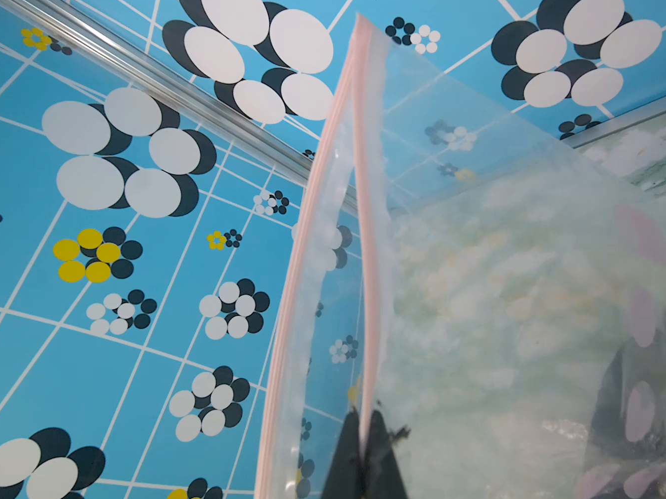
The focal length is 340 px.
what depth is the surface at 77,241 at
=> Maybe 0.48 m.
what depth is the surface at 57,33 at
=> Maybe 0.49 m.
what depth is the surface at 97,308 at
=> Maybe 0.48 m.
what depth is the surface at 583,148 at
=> Maybe 0.43 m.
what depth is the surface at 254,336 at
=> Maybe 0.60 m.
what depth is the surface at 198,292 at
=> Maybe 0.56 m.
